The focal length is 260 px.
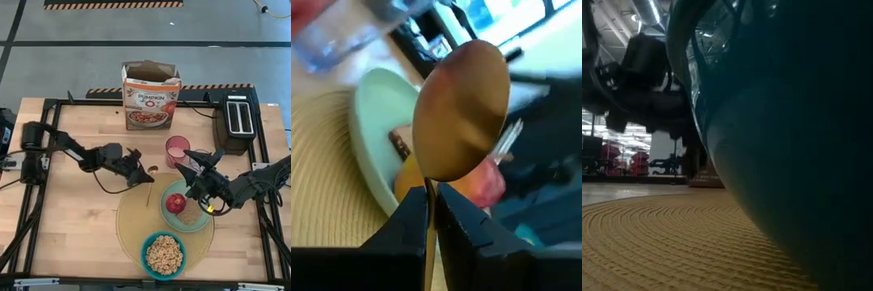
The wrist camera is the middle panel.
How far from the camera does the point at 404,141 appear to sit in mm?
259

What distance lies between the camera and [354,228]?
172mm

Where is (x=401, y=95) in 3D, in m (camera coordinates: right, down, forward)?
(-0.041, -0.058, 0.303)

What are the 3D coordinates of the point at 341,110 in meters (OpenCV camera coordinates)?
(-0.083, -0.031, 0.220)

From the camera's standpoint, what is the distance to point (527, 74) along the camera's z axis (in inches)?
24.07

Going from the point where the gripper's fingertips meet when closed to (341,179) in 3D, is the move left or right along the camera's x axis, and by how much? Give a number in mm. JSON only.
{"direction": "left", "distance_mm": 65}

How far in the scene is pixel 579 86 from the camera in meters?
0.562

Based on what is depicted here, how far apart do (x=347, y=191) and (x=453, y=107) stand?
0.124 meters

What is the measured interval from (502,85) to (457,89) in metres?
0.014

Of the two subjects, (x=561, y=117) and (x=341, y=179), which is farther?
(x=561, y=117)

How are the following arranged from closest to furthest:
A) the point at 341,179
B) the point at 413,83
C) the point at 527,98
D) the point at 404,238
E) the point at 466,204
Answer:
the point at 404,238, the point at 466,204, the point at 341,179, the point at 413,83, the point at 527,98

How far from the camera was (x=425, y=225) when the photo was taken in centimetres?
6.9

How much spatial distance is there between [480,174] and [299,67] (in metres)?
0.165

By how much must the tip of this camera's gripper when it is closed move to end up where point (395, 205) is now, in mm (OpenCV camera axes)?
(-25, 20, 65)

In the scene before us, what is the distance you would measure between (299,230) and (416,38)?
44.2 centimetres

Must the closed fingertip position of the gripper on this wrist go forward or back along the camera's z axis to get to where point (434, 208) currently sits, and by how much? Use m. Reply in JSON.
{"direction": "back", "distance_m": 0.020}

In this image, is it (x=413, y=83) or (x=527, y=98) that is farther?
(x=527, y=98)

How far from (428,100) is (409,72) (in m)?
0.378

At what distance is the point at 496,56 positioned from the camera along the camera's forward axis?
84 mm

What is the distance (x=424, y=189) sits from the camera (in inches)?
3.90

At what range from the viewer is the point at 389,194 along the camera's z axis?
174 mm

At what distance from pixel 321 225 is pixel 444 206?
0.100 meters

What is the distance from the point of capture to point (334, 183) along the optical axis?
0.174m

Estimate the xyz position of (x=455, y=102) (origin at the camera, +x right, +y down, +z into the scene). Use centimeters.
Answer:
(0.6, -1.5, 9.0)

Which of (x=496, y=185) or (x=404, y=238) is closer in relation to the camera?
(x=404, y=238)

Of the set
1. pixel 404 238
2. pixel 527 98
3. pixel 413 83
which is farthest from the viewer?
pixel 527 98

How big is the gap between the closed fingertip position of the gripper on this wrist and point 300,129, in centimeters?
11.2
